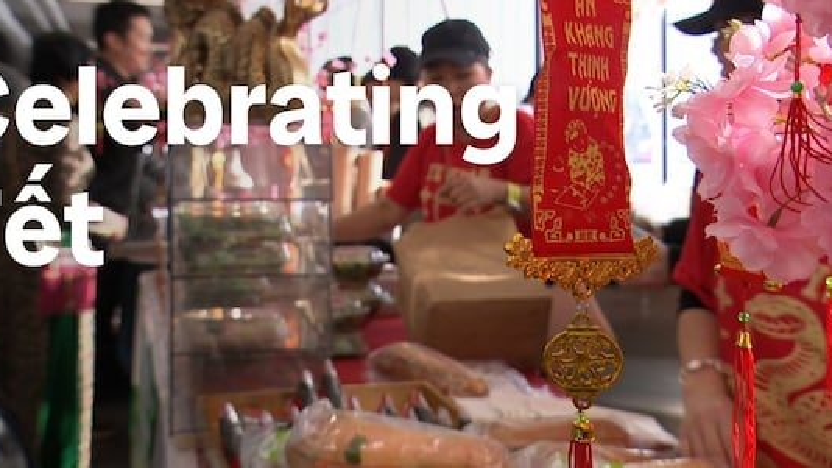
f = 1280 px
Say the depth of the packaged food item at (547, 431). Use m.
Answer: 1.64
